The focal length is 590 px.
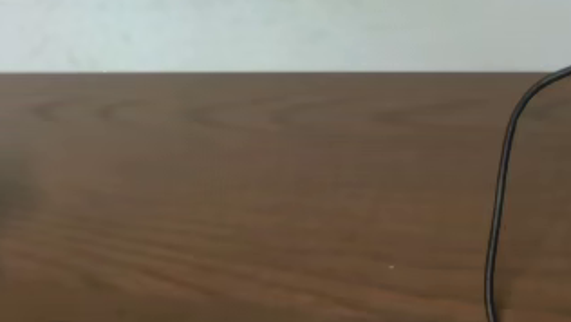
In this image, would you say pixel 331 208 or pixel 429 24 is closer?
pixel 331 208

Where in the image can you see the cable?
[496,230]

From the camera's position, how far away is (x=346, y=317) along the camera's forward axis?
1.081 feet

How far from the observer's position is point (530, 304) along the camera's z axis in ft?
1.01

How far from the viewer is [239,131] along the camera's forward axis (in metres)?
0.55

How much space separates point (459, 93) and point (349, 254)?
0.24 meters

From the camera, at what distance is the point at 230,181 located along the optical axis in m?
0.48

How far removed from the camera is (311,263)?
375mm

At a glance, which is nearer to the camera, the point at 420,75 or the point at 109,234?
the point at 109,234

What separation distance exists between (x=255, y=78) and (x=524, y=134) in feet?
1.02

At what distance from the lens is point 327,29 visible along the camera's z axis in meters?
0.62

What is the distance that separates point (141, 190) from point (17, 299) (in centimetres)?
12.4

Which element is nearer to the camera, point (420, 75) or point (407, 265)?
point (407, 265)

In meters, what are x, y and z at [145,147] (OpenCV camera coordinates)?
(-0.125, -0.013, 0.557)

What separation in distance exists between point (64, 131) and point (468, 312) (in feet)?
1.50

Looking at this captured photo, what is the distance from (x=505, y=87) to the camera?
53.7 cm

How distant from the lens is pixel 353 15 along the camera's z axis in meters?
0.61

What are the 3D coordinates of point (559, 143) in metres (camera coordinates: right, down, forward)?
(0.217, -0.014, 0.440)
